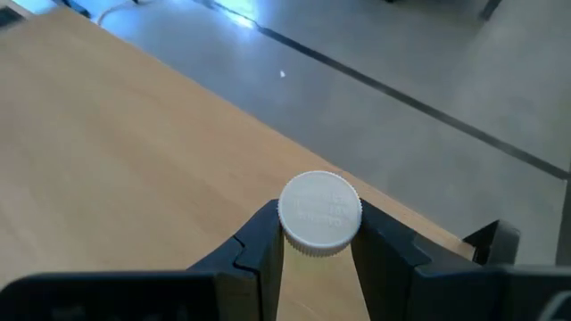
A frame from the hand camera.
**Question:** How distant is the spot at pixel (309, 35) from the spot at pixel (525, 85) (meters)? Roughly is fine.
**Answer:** 1.4

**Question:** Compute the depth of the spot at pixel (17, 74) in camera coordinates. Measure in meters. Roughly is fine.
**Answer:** 0.2

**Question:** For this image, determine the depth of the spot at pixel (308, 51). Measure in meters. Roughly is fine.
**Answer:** 1.8

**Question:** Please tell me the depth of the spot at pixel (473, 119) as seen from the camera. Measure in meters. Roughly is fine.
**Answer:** 1.6

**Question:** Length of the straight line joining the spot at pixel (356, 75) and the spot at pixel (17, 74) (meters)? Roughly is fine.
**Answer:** 1.7

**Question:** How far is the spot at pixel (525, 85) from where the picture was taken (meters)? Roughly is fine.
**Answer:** 1.8

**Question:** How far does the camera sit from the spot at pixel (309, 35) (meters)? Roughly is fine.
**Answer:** 1.9

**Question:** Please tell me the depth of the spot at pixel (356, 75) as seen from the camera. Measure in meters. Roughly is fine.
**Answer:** 1.7

